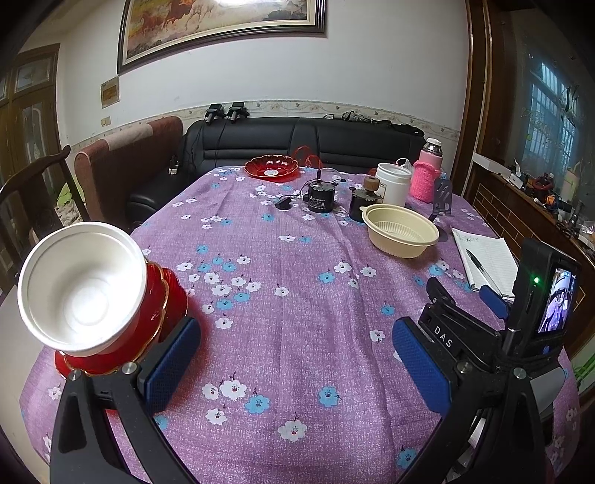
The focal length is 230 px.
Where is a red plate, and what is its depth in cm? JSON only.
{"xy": [269, 167], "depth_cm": 70.0}
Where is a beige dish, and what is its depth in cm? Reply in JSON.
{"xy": [393, 239], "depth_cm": 32.8}
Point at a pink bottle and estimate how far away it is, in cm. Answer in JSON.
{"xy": [430, 153], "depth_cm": 50.4}
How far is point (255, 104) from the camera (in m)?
1.455
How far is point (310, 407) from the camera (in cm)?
18.4
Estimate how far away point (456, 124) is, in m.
1.347
